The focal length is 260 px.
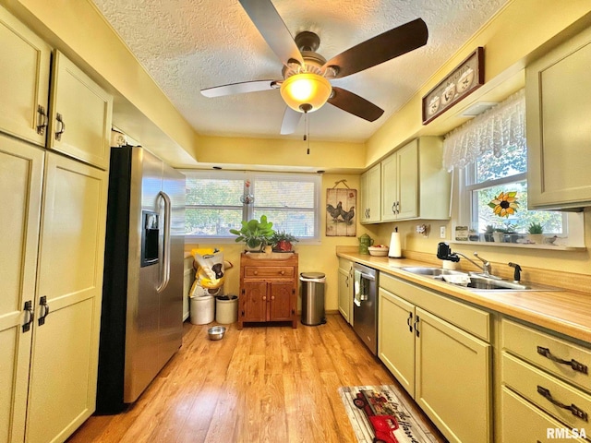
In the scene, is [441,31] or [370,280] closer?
[441,31]

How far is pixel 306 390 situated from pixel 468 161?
2.17m

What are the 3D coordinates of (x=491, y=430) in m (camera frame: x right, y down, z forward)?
(0.86, 0.92, 1.15)

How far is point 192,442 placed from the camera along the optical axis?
58.2 inches

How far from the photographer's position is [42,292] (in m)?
1.24

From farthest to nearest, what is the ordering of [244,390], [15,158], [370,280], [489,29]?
1. [370,280]
2. [244,390]
3. [489,29]
4. [15,158]

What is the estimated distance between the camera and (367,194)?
3.60 meters

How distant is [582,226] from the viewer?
1362 millimetres

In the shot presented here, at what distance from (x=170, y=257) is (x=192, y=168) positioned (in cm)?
186

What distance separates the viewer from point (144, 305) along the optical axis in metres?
1.80

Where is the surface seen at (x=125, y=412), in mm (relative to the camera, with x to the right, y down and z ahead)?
(-1114, 1247, 1707)

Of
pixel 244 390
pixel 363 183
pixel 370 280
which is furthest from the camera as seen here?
pixel 363 183

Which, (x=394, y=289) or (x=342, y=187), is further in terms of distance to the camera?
(x=342, y=187)

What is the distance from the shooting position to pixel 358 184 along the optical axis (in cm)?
397

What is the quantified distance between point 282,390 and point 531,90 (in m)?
2.40

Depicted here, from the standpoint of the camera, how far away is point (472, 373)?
1.25 meters

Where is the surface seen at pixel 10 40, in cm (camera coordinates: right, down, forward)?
(-115, -74, 106)

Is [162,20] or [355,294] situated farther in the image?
[355,294]

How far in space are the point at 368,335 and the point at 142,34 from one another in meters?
2.92

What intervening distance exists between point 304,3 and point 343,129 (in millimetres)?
1809

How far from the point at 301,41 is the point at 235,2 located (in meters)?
0.42

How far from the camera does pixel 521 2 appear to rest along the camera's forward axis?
51.2 inches

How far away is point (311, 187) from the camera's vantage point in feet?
12.7
